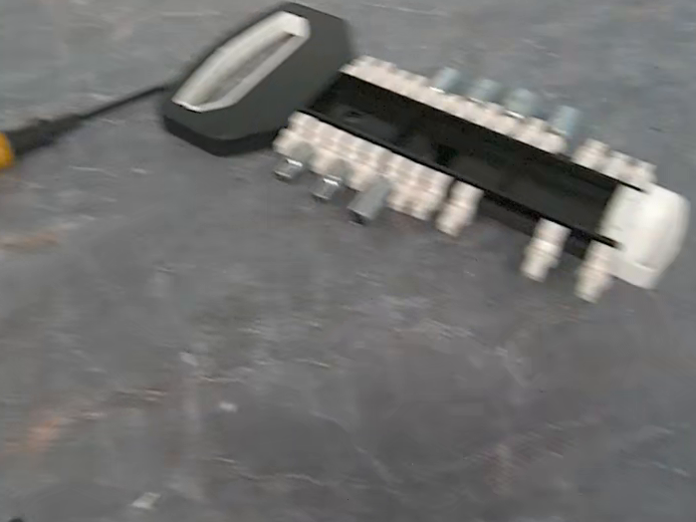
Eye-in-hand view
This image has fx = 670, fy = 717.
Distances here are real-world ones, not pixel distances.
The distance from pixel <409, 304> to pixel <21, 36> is 13 inches.
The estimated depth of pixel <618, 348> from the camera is 13 inches.
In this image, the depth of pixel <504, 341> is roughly 13 inches.
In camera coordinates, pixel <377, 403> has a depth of 12 inches.
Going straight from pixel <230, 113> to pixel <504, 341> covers 8 inches.
